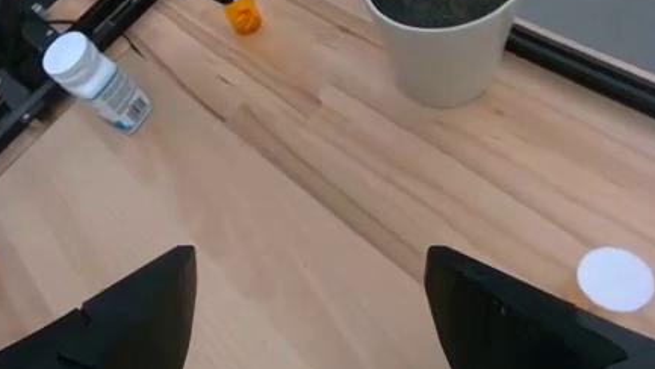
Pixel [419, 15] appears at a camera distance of 16.8 inches.
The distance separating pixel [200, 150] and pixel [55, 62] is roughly 4.9 inches.
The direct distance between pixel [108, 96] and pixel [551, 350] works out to 14.4 inches.
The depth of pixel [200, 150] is 15.0 inches.
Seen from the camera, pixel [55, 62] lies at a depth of 13.3 inches.
